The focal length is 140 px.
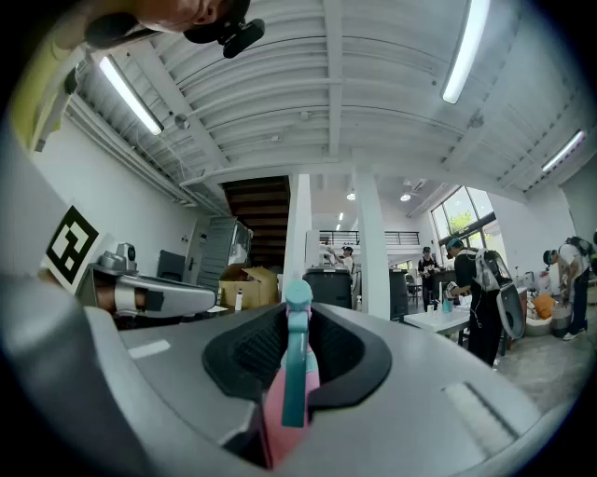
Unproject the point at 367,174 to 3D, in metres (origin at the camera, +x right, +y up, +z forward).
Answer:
(0.812, 0.737, 1.523)

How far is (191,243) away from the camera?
2910 mm

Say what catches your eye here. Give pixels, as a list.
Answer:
- spray bottle [296,374]

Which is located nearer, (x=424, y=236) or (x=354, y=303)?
(x=354, y=303)

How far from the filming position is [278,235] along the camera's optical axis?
9.283 ft

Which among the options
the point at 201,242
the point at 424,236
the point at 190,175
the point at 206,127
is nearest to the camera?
the point at 206,127

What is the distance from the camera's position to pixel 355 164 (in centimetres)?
159.5

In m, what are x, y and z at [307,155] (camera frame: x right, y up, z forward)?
(0.103, 1.084, 1.734)

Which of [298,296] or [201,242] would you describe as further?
[201,242]

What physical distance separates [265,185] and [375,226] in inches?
70.60

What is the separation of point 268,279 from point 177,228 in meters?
2.741

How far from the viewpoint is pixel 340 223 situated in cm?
711.1

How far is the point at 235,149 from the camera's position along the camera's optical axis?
5.765 ft

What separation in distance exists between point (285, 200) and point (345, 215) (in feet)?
17.045

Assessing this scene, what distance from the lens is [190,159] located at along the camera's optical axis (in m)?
1.846

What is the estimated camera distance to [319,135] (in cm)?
154.6

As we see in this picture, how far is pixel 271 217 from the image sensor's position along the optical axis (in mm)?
2711

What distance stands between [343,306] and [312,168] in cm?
175.8
